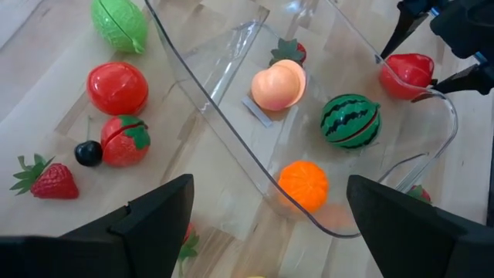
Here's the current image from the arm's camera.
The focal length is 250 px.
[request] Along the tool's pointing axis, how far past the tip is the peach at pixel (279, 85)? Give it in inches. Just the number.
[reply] 6.7
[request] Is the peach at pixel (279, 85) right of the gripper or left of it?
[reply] right
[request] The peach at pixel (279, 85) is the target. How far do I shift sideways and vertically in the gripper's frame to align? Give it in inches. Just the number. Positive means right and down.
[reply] 0.8, -0.8
